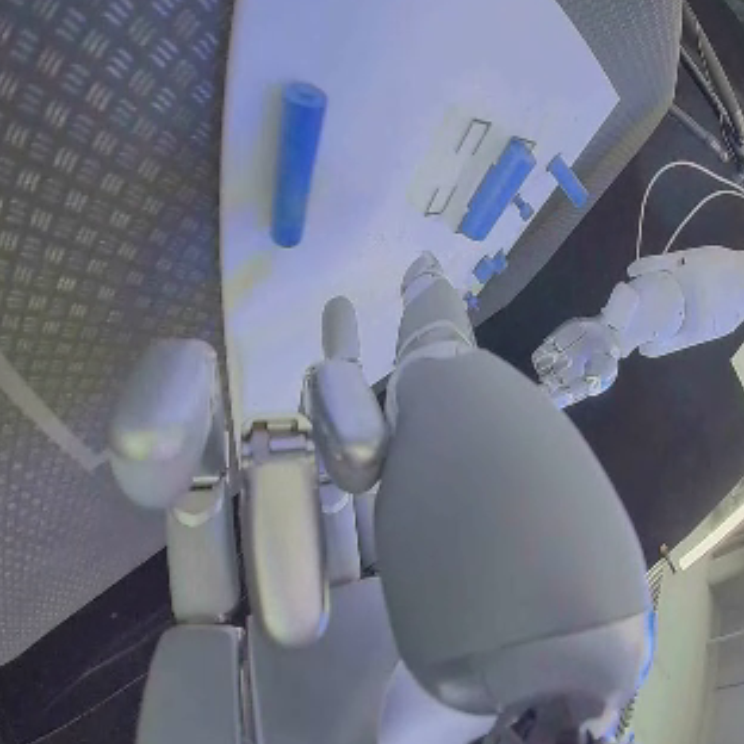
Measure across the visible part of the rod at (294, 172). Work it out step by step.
Actual size ≈ 4.8 cm
Opposite edges: (285, 247), (306, 83)
Apparent size = √((306 − 285)² + (247 − 83)²) = 165 px
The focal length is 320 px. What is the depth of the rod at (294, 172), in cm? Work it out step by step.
Depth = focal length × actual size / apparent size = 320 × 4.8 / 165 = 9.3 cm
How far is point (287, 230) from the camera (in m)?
0.108
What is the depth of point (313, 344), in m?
0.227
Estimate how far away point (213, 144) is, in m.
0.084
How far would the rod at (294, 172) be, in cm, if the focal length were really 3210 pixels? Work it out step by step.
Depth = focal length × actual size / apparent size = 3210 × 4.8 / 165 = 93.4 cm
